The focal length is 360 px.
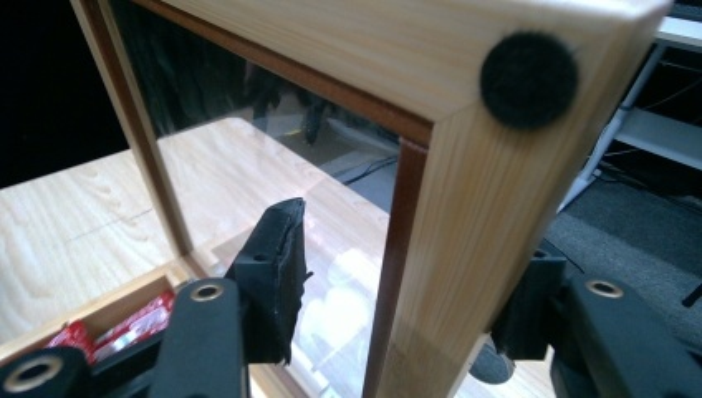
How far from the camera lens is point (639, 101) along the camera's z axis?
4.954ft

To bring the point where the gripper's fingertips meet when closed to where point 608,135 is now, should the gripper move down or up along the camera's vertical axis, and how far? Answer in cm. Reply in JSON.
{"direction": "up", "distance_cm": 27.8}

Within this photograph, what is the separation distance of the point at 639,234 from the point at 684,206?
0.373 meters

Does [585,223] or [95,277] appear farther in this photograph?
[585,223]

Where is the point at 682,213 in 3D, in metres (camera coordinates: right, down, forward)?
(1.438, 0.061, 1.546)

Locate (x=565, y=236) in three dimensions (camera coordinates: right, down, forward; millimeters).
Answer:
(839, 146, 1398)

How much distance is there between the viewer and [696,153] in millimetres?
1374

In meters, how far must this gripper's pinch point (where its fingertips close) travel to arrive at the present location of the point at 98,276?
0.375

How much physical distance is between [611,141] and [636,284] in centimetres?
77.4

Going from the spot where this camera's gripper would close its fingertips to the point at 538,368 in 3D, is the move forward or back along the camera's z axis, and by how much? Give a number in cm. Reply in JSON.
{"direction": "forward", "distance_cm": 20.7}

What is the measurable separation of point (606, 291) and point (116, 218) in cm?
49.1

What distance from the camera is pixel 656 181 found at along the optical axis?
65.53 inches

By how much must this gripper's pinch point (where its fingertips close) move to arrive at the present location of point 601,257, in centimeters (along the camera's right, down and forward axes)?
(91.6, 21.0, 120.2)

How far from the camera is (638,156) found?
1.667m

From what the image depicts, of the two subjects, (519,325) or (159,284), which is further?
(159,284)

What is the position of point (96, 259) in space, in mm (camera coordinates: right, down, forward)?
(-271, 65, 382)

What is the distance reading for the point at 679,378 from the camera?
4.7 cm

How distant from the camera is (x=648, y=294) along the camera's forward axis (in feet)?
3.921

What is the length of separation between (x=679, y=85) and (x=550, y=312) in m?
1.928

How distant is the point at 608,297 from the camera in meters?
0.064

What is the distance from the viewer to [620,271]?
4.170 ft

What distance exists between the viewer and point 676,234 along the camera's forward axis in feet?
4.717

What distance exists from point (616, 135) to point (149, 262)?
1.790 metres

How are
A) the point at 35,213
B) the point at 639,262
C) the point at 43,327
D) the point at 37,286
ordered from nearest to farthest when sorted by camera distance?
the point at 43,327 → the point at 37,286 → the point at 35,213 → the point at 639,262

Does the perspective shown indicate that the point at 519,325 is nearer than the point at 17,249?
Yes

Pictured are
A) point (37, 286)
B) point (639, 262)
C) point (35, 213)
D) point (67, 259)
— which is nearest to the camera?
point (37, 286)
